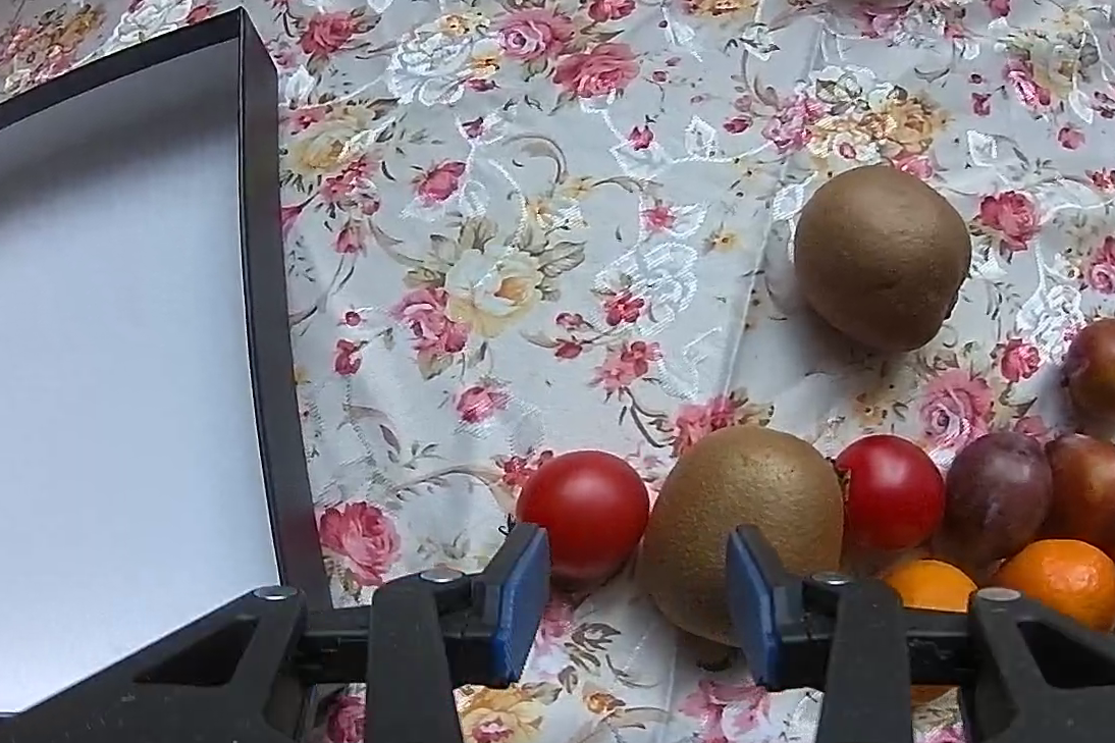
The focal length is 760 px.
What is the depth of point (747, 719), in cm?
19.3
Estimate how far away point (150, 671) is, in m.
0.07
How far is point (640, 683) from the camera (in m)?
0.20
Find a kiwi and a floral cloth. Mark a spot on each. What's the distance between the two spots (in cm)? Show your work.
Kiwi: at (767, 480), depth ≈ 18.3 cm
Floral cloth: at (559, 144), depth ≈ 24.7 cm
Difference across the image ≈ 11.8 cm
Depth difference = 24.7 − 18.3 = 6.4 cm
Total distance = √(difference across the image² + depth difference²) = √(11.8² + 6.4²) = 13.4 cm
